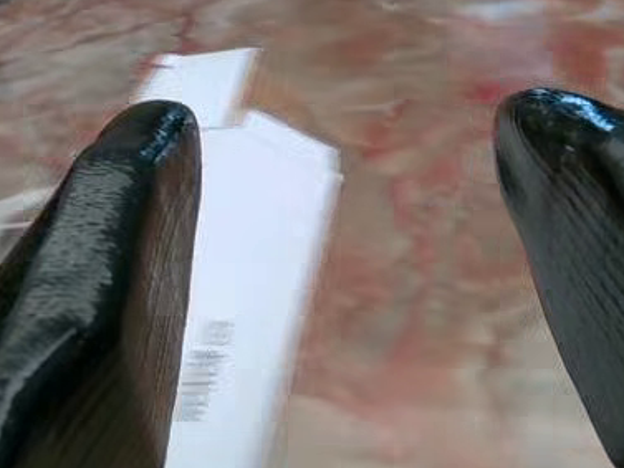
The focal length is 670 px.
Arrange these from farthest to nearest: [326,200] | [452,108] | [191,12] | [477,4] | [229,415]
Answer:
[191,12]
[477,4]
[452,108]
[326,200]
[229,415]

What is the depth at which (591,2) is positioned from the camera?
17.95 inches

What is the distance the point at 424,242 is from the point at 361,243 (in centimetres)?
2.6

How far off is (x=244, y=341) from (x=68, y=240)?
0.179 m

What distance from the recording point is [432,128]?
0.355 m

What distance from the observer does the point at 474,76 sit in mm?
394

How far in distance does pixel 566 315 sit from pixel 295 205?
0.733ft

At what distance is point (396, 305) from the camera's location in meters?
0.254

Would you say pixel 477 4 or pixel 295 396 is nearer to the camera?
pixel 295 396

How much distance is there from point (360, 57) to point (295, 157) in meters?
0.158

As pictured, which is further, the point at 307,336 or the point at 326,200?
the point at 326,200

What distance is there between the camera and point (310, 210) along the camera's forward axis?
30.3 cm

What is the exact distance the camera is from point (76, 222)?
0.063 m

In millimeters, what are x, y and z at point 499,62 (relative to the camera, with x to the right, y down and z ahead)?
(114, -106, 405)

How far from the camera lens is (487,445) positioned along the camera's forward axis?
0.201 metres

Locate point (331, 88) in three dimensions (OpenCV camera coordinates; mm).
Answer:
(12, -93, 418)

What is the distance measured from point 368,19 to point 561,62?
173 mm

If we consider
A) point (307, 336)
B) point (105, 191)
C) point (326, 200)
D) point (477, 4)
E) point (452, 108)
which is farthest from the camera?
point (477, 4)

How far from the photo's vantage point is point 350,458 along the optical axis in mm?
206

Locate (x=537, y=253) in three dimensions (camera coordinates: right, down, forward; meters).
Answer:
(0.029, 0.002, 0.089)

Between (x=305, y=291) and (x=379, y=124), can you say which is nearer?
(x=305, y=291)

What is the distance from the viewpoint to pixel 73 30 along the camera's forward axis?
65.9cm

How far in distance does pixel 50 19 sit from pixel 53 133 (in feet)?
1.134
